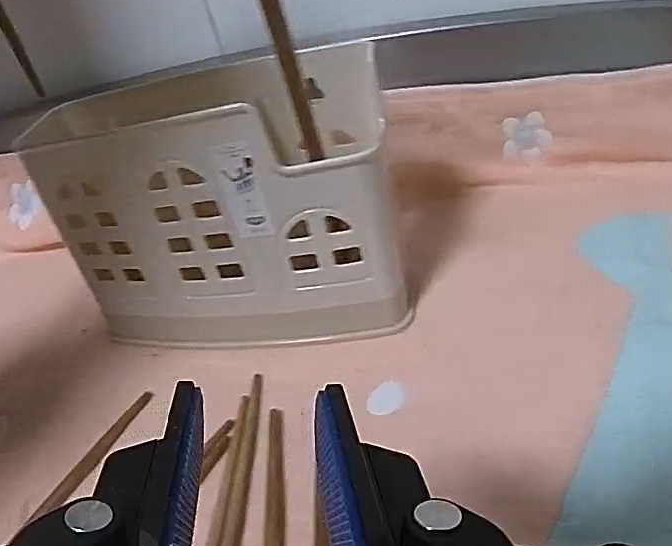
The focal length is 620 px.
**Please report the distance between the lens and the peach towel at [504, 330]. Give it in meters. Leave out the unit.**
0.317

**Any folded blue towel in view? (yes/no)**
no

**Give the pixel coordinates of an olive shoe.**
olive shoe not found

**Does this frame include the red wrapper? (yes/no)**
no

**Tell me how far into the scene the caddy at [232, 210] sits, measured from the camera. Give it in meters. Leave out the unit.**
0.293

